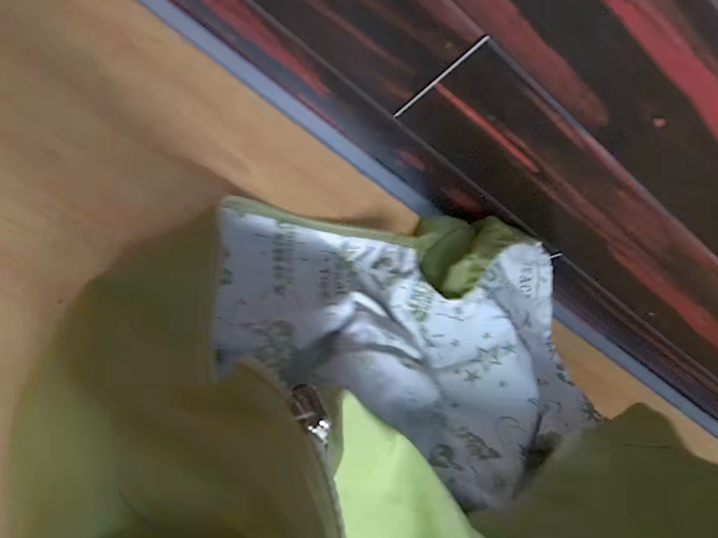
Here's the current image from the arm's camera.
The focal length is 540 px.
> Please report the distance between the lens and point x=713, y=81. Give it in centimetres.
38.5 cm
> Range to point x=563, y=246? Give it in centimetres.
56.4 cm
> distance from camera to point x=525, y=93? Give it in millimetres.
431 mm
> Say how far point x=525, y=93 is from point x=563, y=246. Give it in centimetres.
18.6 cm
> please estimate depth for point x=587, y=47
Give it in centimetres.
38.9 cm
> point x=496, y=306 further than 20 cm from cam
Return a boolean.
true
